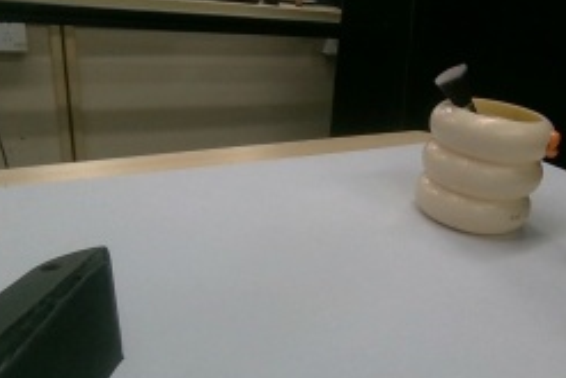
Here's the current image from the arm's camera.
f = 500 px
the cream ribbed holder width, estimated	3.8 inches
